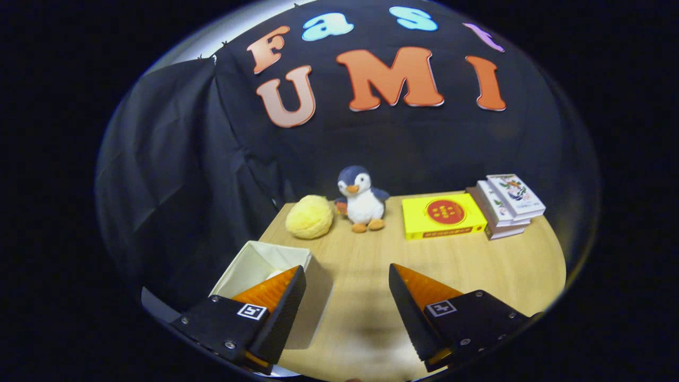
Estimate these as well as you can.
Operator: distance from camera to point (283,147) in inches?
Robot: 33.1
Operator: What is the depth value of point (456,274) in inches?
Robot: 12.9
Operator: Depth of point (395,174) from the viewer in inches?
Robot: 28.1
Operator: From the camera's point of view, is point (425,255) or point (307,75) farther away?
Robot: point (307,75)
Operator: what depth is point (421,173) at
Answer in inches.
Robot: 26.3
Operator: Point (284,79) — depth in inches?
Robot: 22.4
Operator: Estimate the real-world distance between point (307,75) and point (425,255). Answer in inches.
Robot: 33.6
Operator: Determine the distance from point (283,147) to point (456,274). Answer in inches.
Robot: 37.3
